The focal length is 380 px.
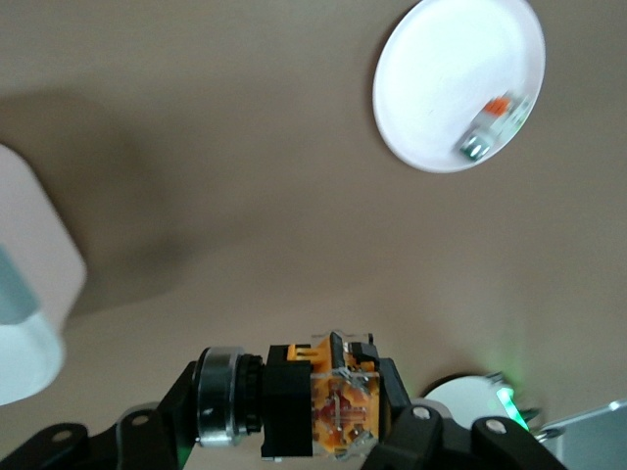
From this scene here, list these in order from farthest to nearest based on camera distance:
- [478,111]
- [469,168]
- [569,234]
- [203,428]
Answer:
[569,234], [469,168], [478,111], [203,428]

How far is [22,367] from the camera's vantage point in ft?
1.05

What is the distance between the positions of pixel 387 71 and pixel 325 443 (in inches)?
14.15

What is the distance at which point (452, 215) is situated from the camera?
1.585 ft

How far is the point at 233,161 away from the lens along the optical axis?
41.5 cm

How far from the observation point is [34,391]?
13.24 inches

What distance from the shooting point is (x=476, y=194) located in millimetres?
473

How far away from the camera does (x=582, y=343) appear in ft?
2.06

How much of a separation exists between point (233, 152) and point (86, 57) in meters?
0.16

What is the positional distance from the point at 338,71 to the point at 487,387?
1.803ft

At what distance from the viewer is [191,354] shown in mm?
532

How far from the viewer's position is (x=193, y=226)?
44.4 cm

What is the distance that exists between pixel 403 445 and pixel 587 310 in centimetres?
65.1

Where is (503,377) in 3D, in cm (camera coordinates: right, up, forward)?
(32.1, -24.2, 64.4)

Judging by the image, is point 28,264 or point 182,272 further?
point 182,272

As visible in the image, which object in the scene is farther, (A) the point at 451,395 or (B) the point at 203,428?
(A) the point at 451,395

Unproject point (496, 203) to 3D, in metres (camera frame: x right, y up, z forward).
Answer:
(0.231, 0.043, 0.483)

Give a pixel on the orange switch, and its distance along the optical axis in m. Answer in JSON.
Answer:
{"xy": [303, 400], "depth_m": 0.127}
